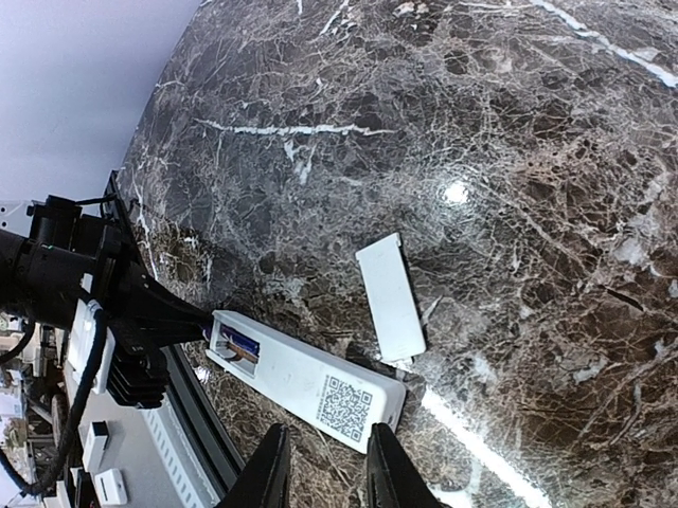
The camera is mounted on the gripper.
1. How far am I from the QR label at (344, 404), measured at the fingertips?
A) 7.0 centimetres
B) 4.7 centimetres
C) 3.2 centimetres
A) 7.0 centimetres
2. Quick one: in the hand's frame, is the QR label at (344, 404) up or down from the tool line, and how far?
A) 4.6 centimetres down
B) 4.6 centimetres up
A) 4.6 centimetres down
